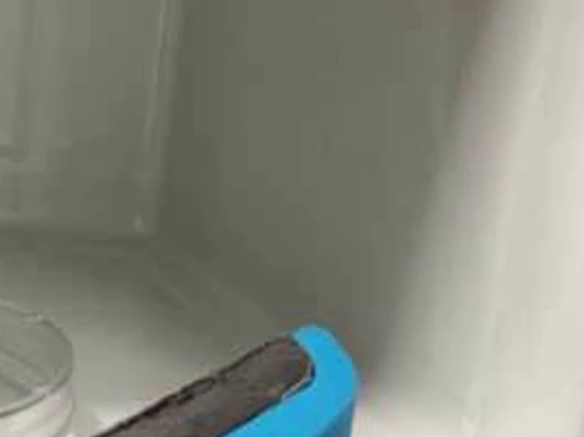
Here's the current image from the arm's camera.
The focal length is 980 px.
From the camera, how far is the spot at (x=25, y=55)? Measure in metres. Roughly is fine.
Roughly 0.39 m.
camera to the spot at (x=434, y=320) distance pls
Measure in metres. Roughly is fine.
Roughly 0.22 m.
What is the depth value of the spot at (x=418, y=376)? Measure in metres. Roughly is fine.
Roughly 0.22 m.
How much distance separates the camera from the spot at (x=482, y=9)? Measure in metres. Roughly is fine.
Roughly 0.21 m.
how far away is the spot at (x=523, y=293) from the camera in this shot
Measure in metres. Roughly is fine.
Roughly 0.19 m.
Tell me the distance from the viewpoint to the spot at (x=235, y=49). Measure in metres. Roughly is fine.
Roughly 0.33 m.
